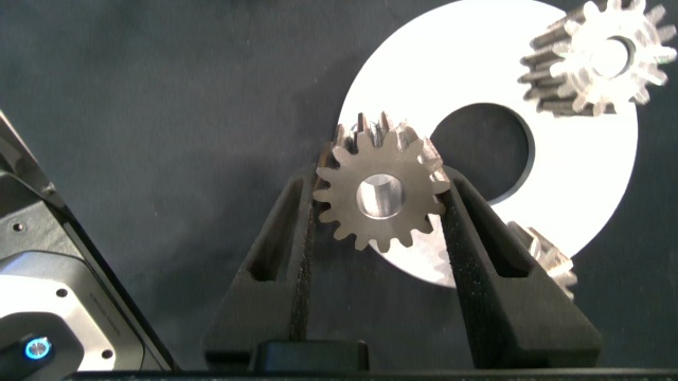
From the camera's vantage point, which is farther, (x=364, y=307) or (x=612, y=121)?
(x=364, y=307)

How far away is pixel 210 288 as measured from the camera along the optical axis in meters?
0.204

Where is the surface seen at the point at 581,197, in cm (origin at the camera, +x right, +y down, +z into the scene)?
(11.2, 0.3, 16.2)

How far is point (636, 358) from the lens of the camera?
18.6 centimetres

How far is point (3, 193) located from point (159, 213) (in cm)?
16.9

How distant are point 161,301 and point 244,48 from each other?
0.513ft

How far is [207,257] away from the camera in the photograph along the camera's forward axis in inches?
7.83

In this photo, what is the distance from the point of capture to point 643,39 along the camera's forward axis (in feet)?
0.391

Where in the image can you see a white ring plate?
(593,168)

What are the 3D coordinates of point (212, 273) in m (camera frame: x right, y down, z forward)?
(-0.077, 0.048, 0.201)

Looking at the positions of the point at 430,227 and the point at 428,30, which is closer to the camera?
the point at 430,227

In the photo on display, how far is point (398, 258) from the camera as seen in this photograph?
0.179m

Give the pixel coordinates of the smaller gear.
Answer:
(378, 198)

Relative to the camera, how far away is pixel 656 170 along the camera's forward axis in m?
0.162

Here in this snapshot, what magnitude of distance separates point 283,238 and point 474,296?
5.1cm

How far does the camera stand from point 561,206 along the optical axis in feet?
0.536

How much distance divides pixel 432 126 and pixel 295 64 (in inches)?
2.84

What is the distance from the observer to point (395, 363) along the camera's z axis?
0.665 feet

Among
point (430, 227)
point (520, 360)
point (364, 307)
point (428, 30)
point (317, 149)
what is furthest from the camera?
point (364, 307)
